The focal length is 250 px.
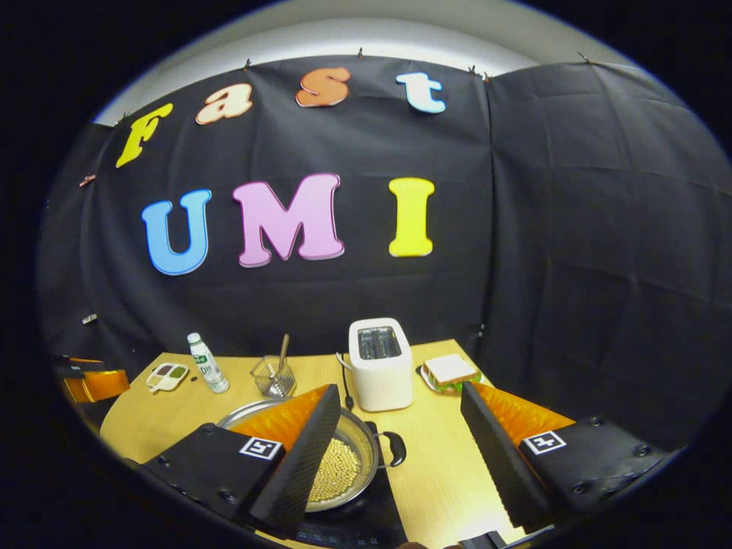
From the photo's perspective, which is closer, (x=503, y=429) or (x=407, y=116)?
(x=503, y=429)

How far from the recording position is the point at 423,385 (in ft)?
1.815

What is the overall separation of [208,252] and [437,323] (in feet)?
3.164

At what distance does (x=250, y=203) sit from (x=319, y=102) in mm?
522

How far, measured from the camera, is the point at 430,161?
0.850 meters

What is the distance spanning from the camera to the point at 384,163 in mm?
822

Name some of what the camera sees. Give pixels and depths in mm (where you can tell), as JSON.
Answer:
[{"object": "cooktop", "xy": [365, 522]}, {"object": "sandwich", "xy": [450, 372], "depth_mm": 518}, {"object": "pot", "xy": [359, 449], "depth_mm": 296}]

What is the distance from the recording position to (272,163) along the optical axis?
74.6 cm

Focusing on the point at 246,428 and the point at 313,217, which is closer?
the point at 246,428

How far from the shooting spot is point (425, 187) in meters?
0.864

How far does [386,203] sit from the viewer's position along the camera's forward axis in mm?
849

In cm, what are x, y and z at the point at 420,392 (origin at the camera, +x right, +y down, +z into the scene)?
(12.6, 32.9, 52.7)

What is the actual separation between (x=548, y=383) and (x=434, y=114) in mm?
1360

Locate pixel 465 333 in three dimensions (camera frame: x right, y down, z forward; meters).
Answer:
(0.450, 0.308, 1.022)

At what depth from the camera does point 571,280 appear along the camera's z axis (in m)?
0.620

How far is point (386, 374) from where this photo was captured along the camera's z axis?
440 mm

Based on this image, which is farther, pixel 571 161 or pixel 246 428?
pixel 571 161

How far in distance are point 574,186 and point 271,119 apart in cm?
114.5
